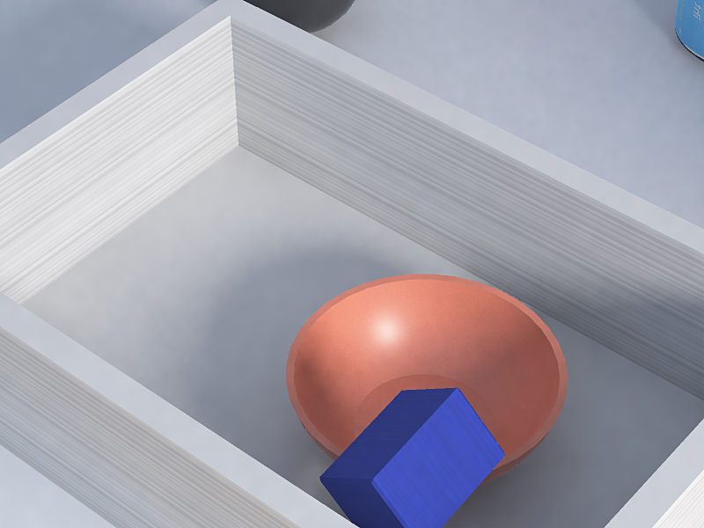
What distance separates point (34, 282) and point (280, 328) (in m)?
0.104

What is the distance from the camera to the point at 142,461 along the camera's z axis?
0.610 m

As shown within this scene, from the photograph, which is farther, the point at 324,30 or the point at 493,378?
the point at 324,30

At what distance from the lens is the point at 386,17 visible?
886mm

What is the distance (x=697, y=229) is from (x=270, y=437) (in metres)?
0.179

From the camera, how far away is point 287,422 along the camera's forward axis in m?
0.688

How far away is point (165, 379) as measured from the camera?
2.312ft

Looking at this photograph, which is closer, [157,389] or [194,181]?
[157,389]

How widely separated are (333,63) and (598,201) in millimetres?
133

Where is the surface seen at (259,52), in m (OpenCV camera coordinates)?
(-0.040, -0.090, 0.761)

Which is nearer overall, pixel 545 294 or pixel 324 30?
pixel 545 294

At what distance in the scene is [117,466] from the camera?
625 millimetres

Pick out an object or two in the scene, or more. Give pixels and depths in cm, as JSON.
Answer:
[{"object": "block", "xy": [414, 462], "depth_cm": 58.2}]

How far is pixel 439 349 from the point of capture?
2.301 feet

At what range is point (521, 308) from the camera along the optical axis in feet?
2.242

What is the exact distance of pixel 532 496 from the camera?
661 mm

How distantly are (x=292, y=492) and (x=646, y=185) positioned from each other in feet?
0.948

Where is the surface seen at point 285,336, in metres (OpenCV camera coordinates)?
(-0.027, 0.029, 0.722)
